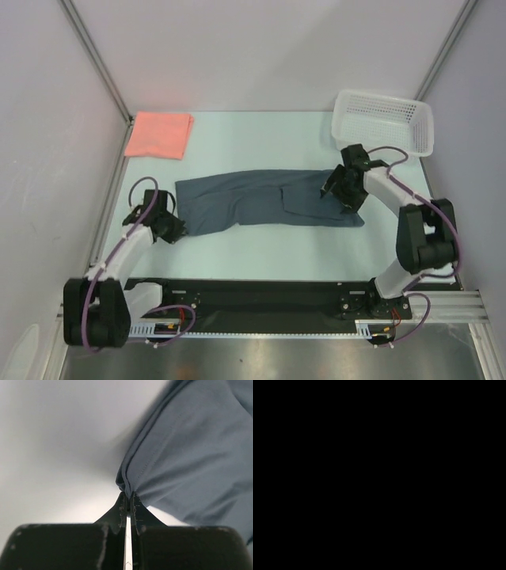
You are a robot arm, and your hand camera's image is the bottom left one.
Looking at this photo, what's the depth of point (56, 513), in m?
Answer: roughly 0.167m
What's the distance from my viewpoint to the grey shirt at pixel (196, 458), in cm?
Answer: roughly 19.0cm
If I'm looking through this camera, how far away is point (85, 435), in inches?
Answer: roughly 5.3in
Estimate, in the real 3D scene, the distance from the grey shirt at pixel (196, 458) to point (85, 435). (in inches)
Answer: roughly 5.1in
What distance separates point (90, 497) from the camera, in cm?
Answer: roughly 17.0cm
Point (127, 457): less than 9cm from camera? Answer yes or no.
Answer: no
